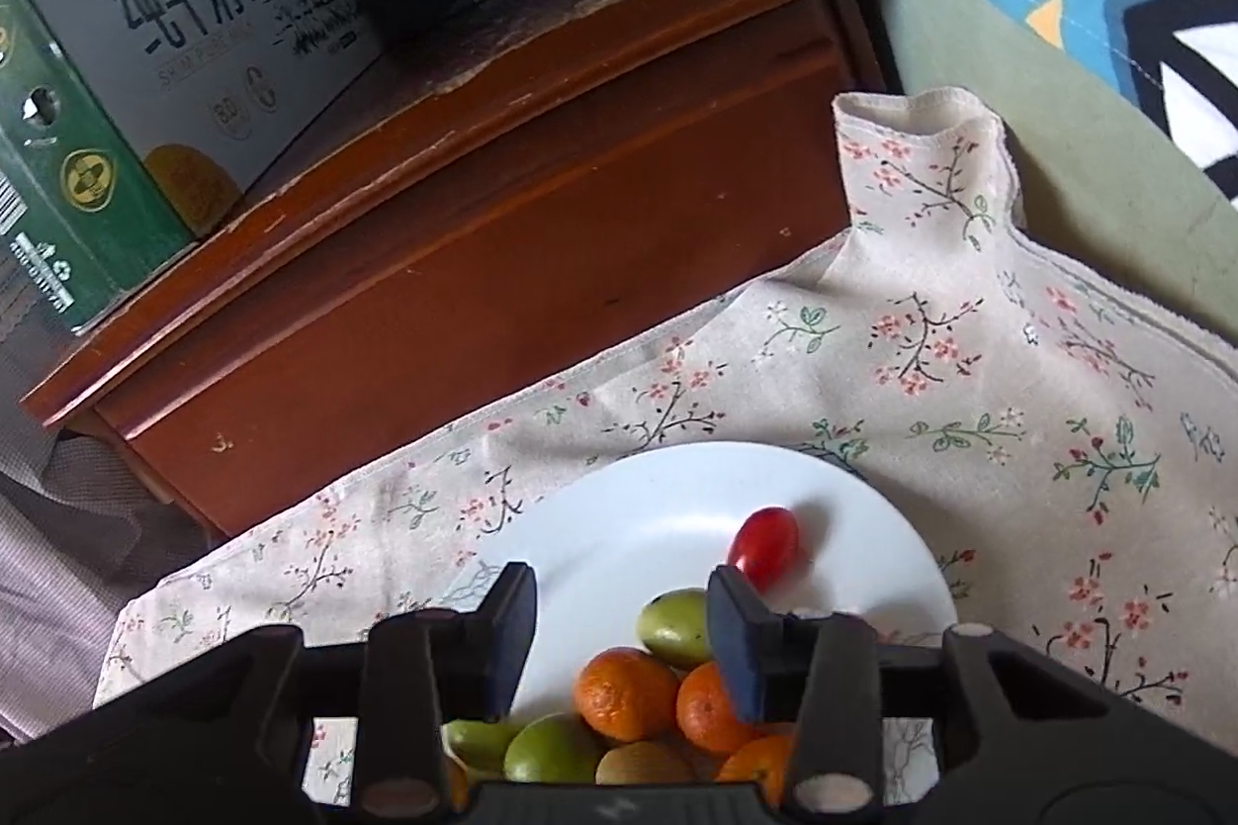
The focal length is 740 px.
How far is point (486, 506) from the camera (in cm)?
33.0
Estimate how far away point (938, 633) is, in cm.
19.2
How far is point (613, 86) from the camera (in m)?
0.275
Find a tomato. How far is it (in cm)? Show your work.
Pixel: (763, 542)
Endpoints: (743, 522), (794, 570)
Size in the image = √((794 − 743)² + (570 − 522)²) = 70 px
True size ≈ 2.4 cm
Distance = focal length × true size / size in the image = 740 × 2.4 / 70 = 25.4 cm
